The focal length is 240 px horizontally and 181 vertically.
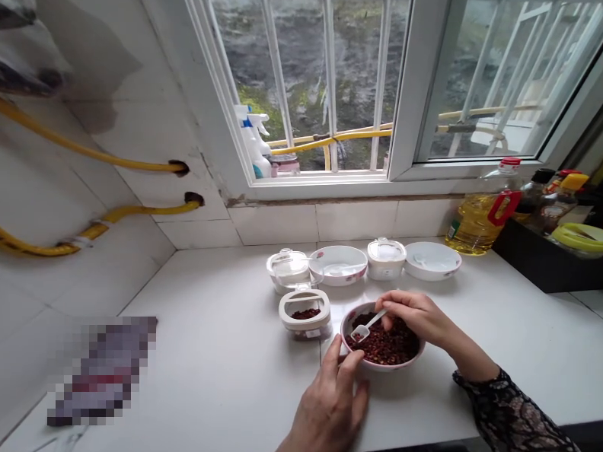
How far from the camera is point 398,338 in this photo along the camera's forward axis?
0.311 m

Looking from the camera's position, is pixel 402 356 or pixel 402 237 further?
pixel 402 237

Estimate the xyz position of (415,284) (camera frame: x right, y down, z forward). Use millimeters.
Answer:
(239, 163, 460)

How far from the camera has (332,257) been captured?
1.695ft

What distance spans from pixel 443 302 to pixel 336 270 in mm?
227

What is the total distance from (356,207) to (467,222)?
25.8 cm

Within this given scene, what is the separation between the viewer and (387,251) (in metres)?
0.449

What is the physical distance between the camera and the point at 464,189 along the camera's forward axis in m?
0.543

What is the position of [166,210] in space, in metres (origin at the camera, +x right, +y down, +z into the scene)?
(-0.277, -0.042, 0.570)

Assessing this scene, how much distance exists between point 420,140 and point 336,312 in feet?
1.685

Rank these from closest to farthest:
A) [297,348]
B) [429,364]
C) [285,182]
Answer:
[429,364] < [297,348] < [285,182]

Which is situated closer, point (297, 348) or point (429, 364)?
point (429, 364)

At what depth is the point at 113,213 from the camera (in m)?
0.508

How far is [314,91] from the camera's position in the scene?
7634mm

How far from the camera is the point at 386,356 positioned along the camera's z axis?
29.6 cm

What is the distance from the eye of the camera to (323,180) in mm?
583

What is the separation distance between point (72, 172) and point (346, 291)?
1.779 feet

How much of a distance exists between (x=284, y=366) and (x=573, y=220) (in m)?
0.658

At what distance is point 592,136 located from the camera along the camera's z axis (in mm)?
433

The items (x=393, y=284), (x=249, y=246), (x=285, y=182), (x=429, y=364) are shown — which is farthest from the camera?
(x=249, y=246)

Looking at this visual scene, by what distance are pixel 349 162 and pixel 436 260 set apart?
7.672m

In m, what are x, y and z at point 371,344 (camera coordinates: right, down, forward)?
(0.101, 0.228, 0.323)
